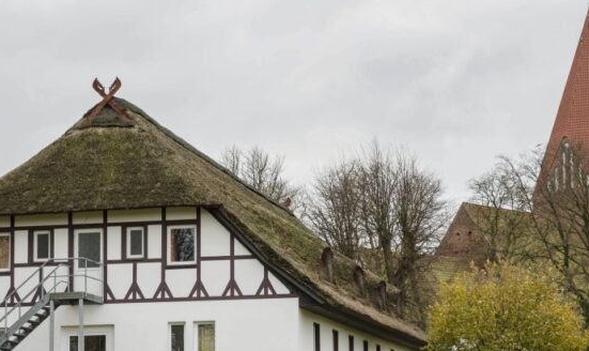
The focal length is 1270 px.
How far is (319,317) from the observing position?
36.0 metres

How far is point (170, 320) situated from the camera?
34.2 m

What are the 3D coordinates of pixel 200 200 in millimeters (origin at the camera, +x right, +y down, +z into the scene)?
(-2497, 668, 33721)

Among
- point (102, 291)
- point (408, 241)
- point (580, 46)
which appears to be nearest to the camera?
point (102, 291)

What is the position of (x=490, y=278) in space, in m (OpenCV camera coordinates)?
(6.43, 3.39, 41.46)

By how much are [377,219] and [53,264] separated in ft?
86.5

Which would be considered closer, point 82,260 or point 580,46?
point 82,260

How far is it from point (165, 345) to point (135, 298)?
61.9 inches

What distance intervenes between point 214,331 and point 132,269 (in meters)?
2.90

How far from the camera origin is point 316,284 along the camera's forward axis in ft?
109

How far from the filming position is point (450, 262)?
72.4 m

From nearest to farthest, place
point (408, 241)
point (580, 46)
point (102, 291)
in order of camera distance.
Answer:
1. point (102, 291)
2. point (408, 241)
3. point (580, 46)

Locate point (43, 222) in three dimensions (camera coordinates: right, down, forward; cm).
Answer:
(-699, 130, 3544)

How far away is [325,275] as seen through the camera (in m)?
36.7

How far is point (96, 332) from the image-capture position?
34.8 metres

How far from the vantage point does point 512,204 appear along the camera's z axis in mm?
60657

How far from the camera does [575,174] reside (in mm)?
58696

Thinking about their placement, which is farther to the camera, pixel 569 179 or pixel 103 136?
pixel 569 179

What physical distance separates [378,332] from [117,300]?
11084 mm

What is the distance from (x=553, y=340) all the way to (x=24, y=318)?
49.4ft

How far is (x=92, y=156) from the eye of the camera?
119 ft

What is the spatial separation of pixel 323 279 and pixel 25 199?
28.2ft

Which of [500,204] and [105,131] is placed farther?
[500,204]
